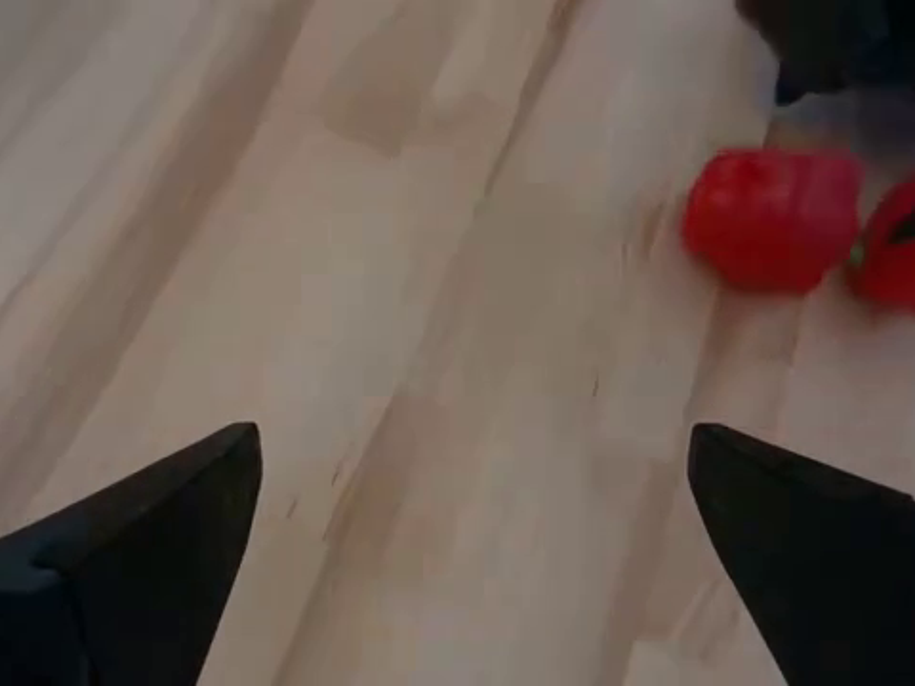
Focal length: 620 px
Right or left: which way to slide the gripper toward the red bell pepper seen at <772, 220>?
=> right
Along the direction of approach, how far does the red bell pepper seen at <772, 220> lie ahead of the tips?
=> 196 millimeters
